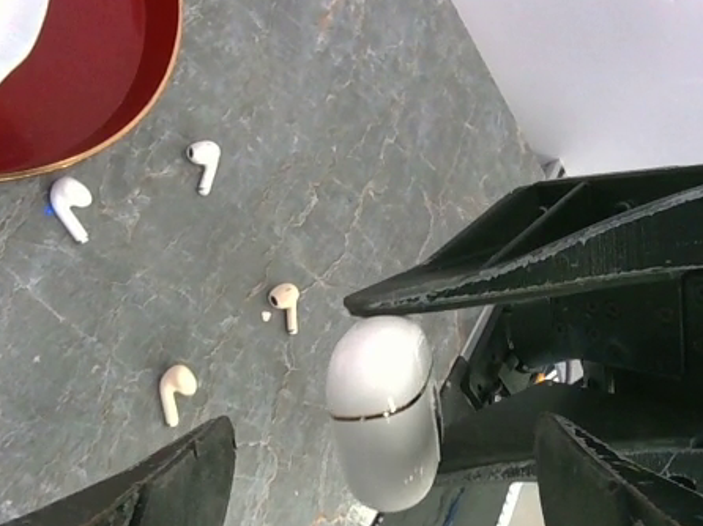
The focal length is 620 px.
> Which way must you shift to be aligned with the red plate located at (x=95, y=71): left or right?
left
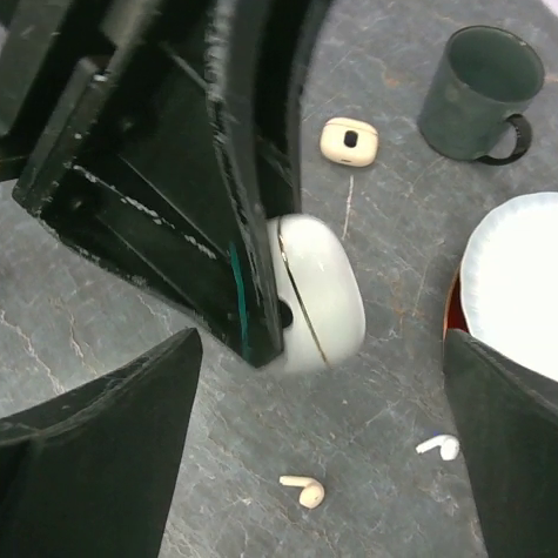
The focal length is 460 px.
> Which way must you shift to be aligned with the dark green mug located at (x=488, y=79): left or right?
right
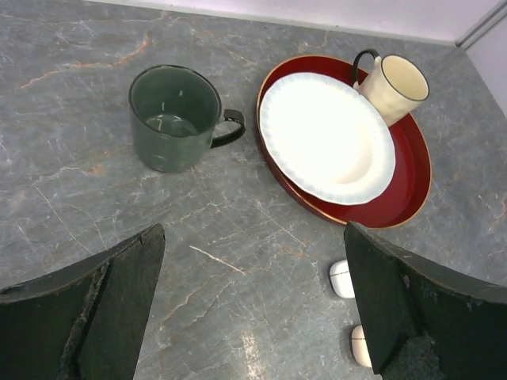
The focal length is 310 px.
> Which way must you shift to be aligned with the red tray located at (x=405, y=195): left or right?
right
